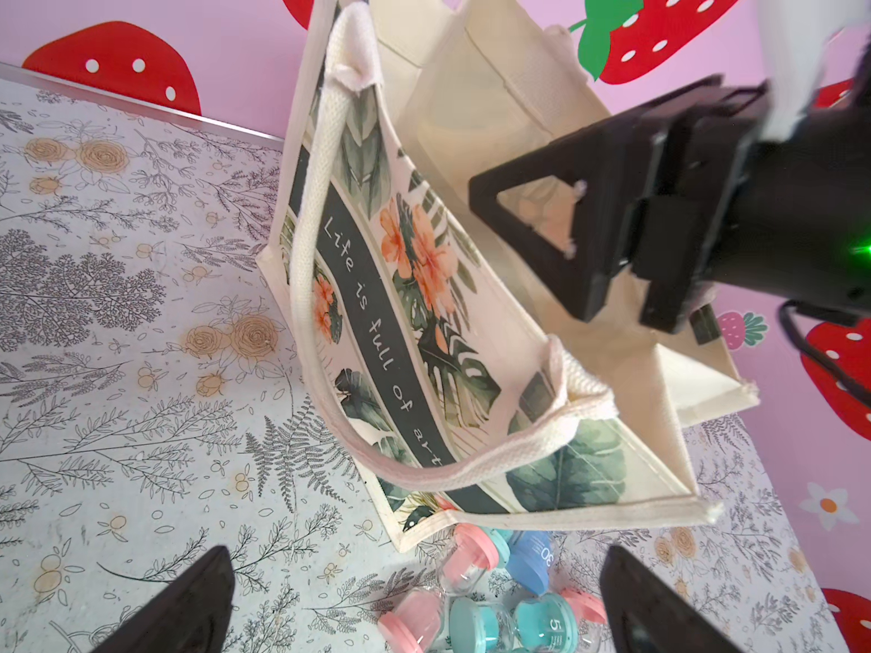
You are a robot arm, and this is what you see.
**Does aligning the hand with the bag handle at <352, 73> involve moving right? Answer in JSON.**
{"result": false}

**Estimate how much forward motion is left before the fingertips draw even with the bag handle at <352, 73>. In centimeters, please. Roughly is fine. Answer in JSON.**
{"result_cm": 14}

